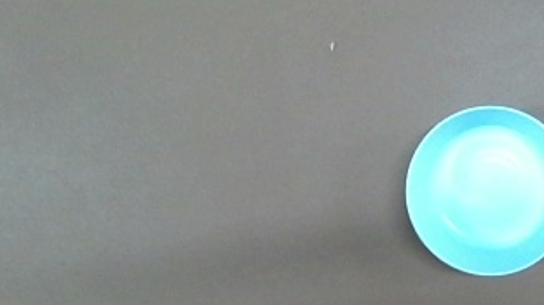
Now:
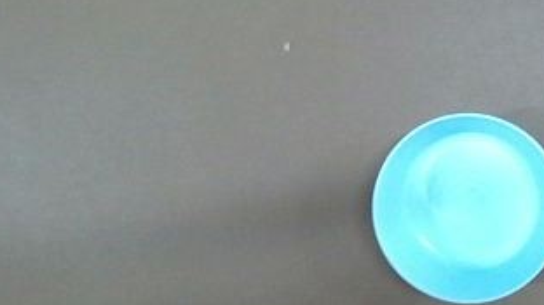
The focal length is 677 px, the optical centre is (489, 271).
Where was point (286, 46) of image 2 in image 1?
[332, 45]
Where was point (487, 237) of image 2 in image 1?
[504, 220]
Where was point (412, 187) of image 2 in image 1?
[439, 172]
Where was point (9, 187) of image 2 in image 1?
[78, 164]
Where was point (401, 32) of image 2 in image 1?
[434, 35]
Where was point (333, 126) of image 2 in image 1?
[371, 117]
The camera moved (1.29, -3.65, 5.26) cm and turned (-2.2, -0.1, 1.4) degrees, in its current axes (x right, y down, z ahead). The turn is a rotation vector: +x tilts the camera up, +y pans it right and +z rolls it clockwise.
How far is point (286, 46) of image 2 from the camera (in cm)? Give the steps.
Match in image 1: (332, 45)
Lens distortion: small
Without the rotation = (332, 45) rotated by (2.2, 0.1, -1.4) degrees = (325, 20)
Shift in x = 325 − 286 = 39 px
Pixels from centre = 325 − 489 = -164 px
Depth = (focal length × move right − pixels from centre × move ahead) / shift = (677 × 1.29 − (-164) × 5.26) / 39 = (873.33 − (-862.64)) / 39 = 1735.97 / 39 = 44.5 cm
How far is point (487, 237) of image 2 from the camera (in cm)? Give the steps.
Match in image 1: (504, 220)
Lens distortion: small
Without the rotation = (504, 220) rotated by (2.2, 0.1, -1.4) degrees = (504, 193)
Shift in y = 193 − 237 = -44 px
Pixels from centre = 193 − 271 = -78 px
Depth = (focal length × move down − pixels from centre × move ahead) / shift = (677 × (-3.65) − (-78) × 5.26) / (-44) = (-2471.05 − (-410.28)) / (-44) = -2060.77 / (-44) = 46.8 cm
